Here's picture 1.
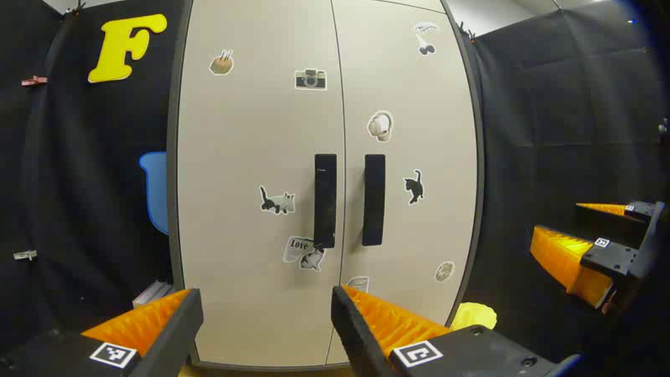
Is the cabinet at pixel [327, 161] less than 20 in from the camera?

Yes.

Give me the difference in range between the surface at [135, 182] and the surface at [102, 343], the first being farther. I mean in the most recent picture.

24.5 in.

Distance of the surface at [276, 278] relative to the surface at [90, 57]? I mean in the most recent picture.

40.8 in.

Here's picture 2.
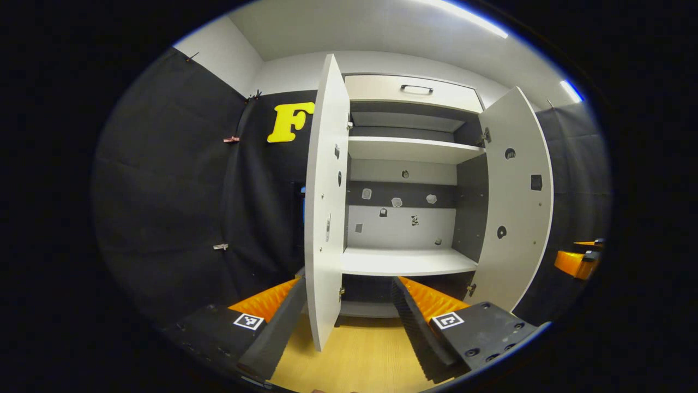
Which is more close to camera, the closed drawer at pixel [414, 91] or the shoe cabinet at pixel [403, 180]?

The closed drawer.

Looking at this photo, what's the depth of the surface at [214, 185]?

29.2 in.

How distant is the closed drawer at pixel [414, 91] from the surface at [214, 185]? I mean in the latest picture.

39.3 in.

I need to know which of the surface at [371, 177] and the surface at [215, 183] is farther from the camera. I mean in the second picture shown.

The surface at [215, 183].

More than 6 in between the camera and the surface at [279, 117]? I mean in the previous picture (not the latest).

Yes.

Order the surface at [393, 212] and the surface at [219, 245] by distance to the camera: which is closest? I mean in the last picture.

The surface at [393, 212].

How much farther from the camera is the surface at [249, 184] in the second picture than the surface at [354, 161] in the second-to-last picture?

14.9 in.

